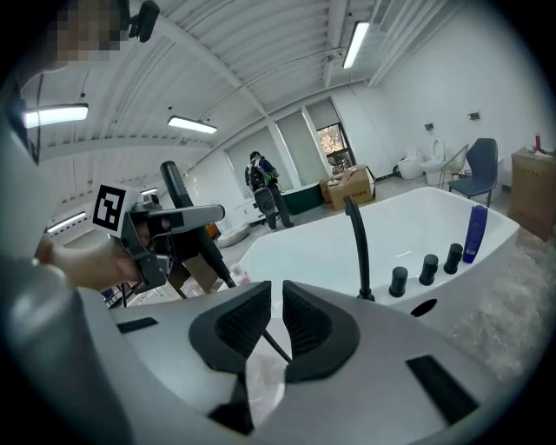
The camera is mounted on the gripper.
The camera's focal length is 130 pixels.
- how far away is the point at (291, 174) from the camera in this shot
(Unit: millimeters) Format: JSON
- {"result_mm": 3525}
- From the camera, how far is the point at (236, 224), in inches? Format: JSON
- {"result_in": 169.7}
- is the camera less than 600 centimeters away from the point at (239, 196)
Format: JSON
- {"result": true}
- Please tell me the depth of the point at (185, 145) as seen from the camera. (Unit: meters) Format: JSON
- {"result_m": 2.324}
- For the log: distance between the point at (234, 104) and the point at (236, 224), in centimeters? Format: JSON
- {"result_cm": 340.9}
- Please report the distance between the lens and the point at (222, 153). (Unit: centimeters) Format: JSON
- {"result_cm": 358.0}
